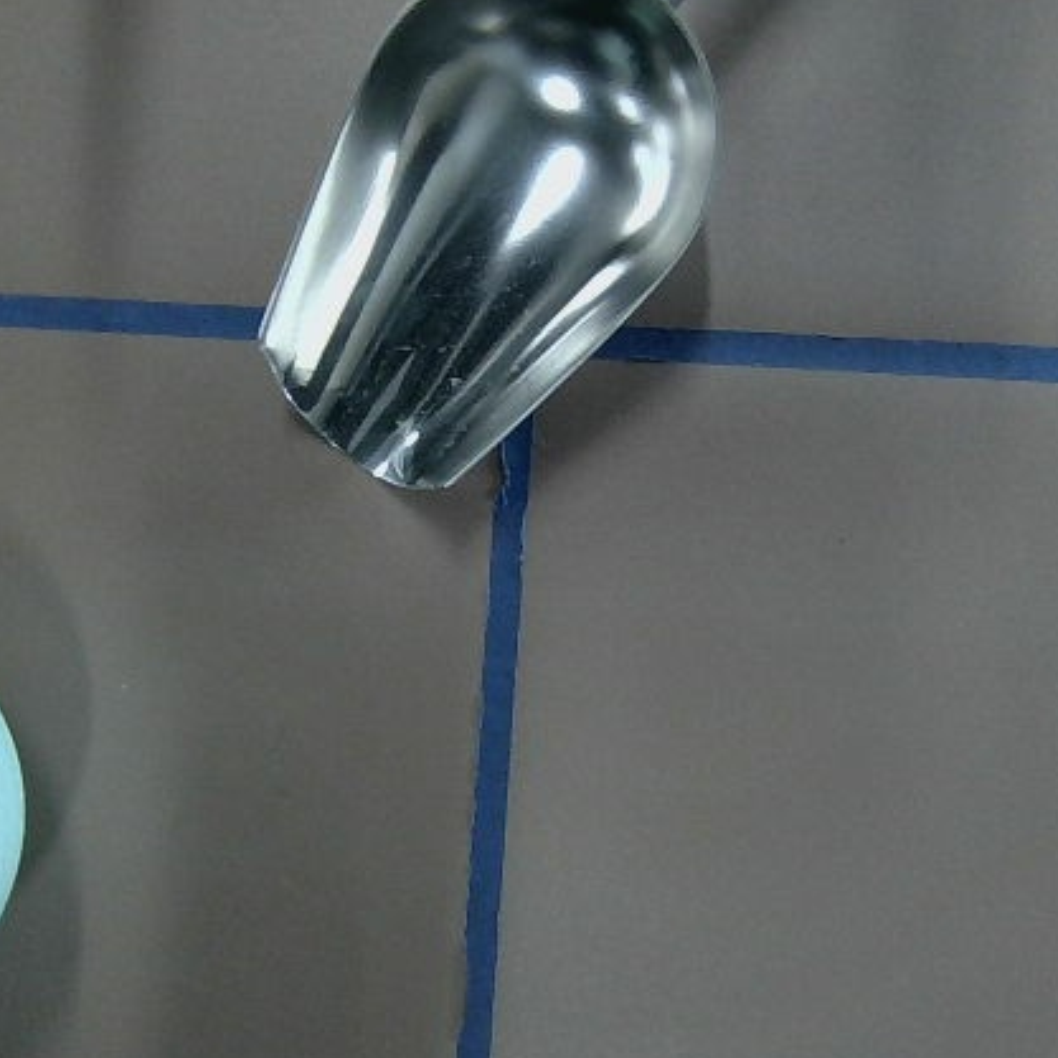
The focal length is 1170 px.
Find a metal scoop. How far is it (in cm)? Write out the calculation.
Pixel: (511, 191)
Opposite edges: (345, 121), (674, 261)
Span in pixels = √((674 − 345)² + (261 − 121)²) = 358 px
True span ≈ 9.7 cm
Distance = focal length × true span ÷ span in pixels = 1170 × 9.7 ÷ 358 = 31.7 cm
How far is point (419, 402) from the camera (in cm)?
33.3
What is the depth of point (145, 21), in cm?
35.5
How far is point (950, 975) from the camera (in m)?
0.34
